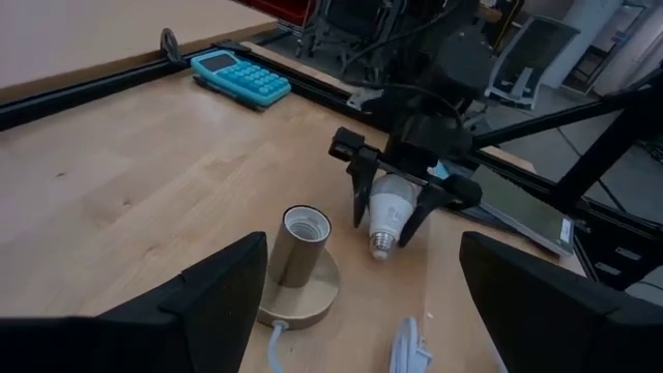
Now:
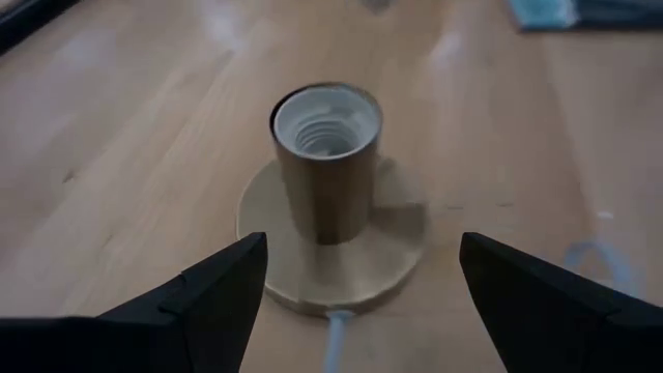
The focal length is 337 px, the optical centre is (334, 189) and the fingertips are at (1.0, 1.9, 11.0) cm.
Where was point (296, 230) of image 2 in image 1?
[269, 274]
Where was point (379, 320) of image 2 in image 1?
[300, 336]
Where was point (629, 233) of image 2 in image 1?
[439, 328]
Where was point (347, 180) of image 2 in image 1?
[307, 252]
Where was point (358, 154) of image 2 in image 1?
[316, 242]
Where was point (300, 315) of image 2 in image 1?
[256, 321]
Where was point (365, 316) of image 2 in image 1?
[293, 331]
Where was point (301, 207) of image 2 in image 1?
[279, 261]
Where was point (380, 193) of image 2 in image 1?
[318, 268]
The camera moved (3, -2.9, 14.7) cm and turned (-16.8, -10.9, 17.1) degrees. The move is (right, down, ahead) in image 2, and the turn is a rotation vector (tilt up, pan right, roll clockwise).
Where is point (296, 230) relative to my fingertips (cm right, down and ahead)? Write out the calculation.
In image 1: (269, 274)
Lens distortion: small
With the camera's turn undone = (269, 274) rotated by (16.8, 10.9, -17.1) degrees = (347, 179)
Parallax in x = 347 - 296 = 51 px
Pixels from centre = 347 - 334 = 13 px
Depth = (focal length * move right - pixels from centre * move ahead) / parallax = (337 * 3 - 13 * 14.7) / 51 = (1011 - 191.1) / 51 = 819.9 / 51 = 16.1 cm
Right of the camera = (x - centre x) * depth / focal length = (296 - 334) * 16.1 / 337 = -1.8 cm
Down from the camera = (y - centre y) * depth / focal length = (230 - 189) * 16.1 / 337 = 2.0 cm
Offset = (right, down, depth) - fingertips = (-1.8, 2.0, 16.1) - (1.0, 1.9, 11.0) = (-2.8, 0.1, 5.1) cm
Between the fingers? no
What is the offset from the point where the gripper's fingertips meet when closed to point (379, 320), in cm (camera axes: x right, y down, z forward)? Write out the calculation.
In image 1: (300, 336)
Lens distortion: small
With the camera's turn undone = (300, 336) rotated by (16.8, 10.9, -17.1) degrees = (392, 225)
Parallax in y = 225 - 320 = -95 px
Pixels from centre = 225 - 189 = 36 px
Depth = (focal length * move down - pixels from centre * move ahead) / parallax = (337 * (-2.9) - 36 * 14.7) / (-95) = (-977.3 - 529.2) / (-95) = -1506.5 / (-95) = 15.9 cm
Right of the camera = (x - centre x) * depth / focal length = (379 - 334) * 15.9 / 337 = 2.1 cm
Down from the camera = (y - centre y) * depth / focal length = (320 - 189) * 15.9 / 337 = 6.2 cm
Offset = (right, down, depth) - fingertips = (2.1, 6.2, 15.9) - (1.0, 1.9, 11.0) = (1.1, 4.3, 4.9) cm
Between the fingers? no
